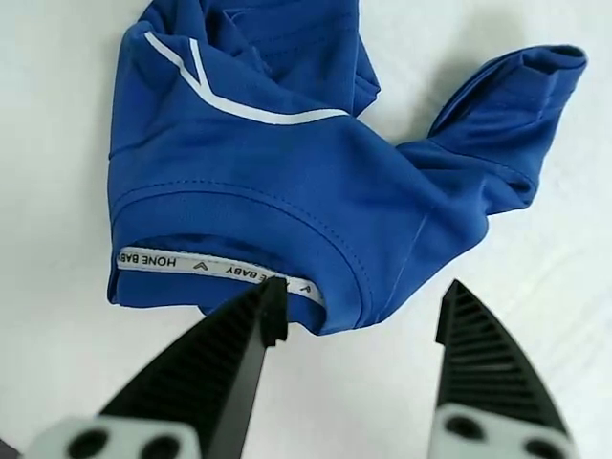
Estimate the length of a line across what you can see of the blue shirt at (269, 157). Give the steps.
True span ≈ 17.9 cm
Edge pixels: (111, 134), (533, 196)
Span in the image = sqrt((533 - 111)^2 + (196 - 134)^2) = 427 px
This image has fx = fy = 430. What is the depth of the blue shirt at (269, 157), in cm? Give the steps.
Distance from the camera = focal length * true span / span in the image = 430 * 17.9 / 427 = 18.0 cm
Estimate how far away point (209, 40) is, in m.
0.189
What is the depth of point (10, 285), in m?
0.236
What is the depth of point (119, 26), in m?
0.206
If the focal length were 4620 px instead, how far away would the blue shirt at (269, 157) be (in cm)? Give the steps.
Distance from the camera = focal length * true span / span in the image = 4620 * 17.9 / 427 = 193.7 cm
